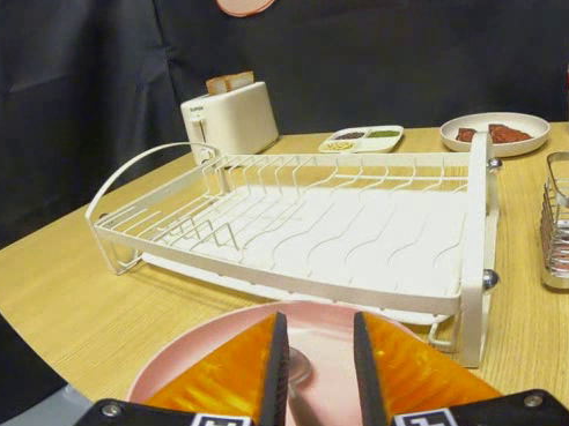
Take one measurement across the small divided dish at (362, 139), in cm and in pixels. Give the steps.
Actual size ≈ 15.8 cm
Edge pixels: (322, 141), (402, 138)
Size in the image = √((402 - 322)² + (141 - 138)²) = 80 px
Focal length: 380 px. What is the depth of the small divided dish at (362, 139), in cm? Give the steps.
Distance from the camera = focal length × actual size / size in the image = 380 × 15.8 / 80 = 75.0 cm
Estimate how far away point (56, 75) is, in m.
0.862
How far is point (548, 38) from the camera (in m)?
0.642
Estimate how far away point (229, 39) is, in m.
1.030
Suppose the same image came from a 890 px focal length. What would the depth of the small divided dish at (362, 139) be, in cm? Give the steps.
Distance from the camera = focal length × actual size / size in the image = 890 × 15.8 / 80 = 175.8 cm
